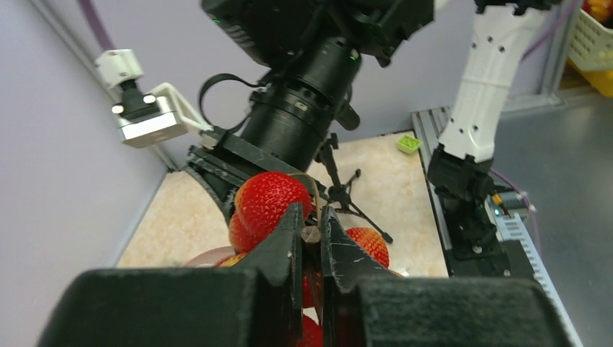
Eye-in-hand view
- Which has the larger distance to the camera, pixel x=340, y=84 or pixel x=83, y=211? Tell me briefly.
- The farther one is pixel x=83, y=211.
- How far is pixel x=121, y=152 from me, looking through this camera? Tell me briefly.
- It's about 81.3 centimetres away.
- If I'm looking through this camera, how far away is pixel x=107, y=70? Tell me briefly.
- It's 18.6 centimetres away.
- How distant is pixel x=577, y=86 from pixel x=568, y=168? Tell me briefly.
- Around 26.1 centimetres.
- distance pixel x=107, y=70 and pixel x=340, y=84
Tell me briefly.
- Looks like 15.1 centimetres.
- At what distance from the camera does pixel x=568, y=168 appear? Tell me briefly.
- It's 56.0 centimetres away.
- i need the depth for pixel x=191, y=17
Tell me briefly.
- 66.2 centimetres or so.
